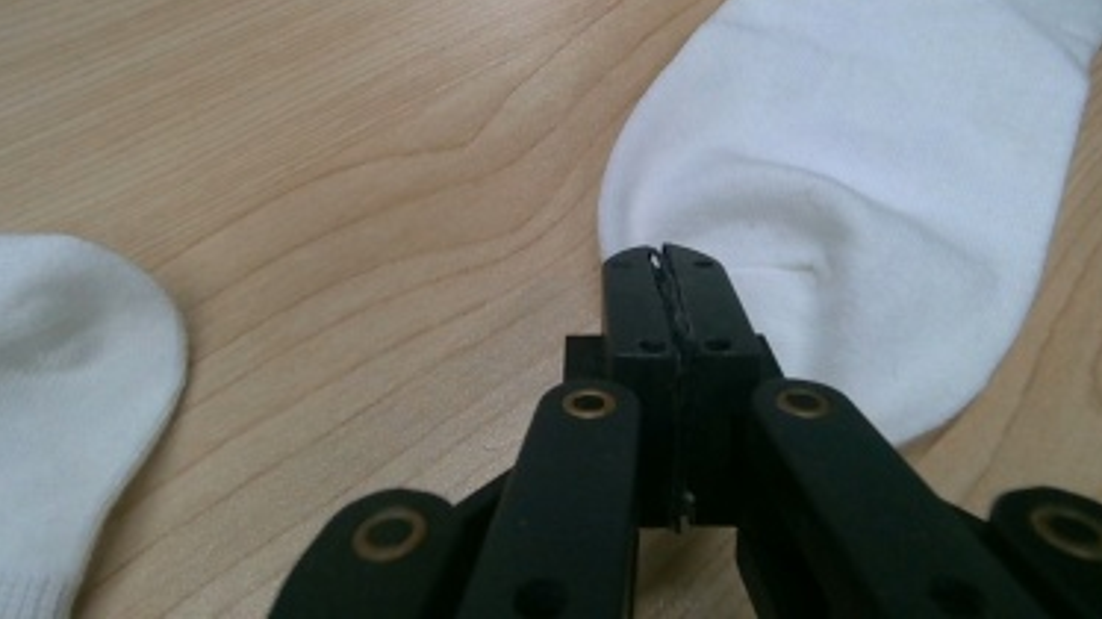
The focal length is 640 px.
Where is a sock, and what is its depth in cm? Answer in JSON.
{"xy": [844, 154], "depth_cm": 10.9}
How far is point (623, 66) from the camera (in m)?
0.145
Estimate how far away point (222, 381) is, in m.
0.109
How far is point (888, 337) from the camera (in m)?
0.090
